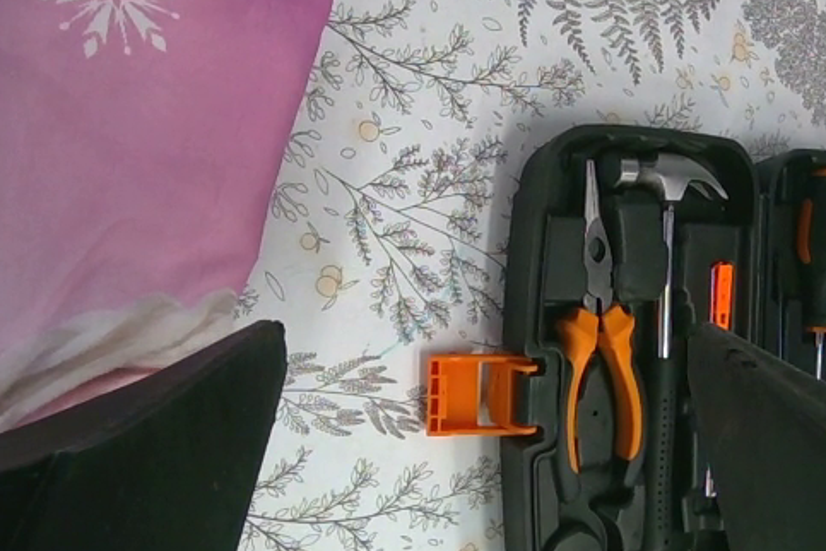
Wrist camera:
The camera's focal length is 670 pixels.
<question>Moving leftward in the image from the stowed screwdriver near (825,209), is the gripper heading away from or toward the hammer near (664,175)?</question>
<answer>toward</answer>
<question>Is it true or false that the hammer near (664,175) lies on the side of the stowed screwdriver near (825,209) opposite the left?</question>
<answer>false</answer>
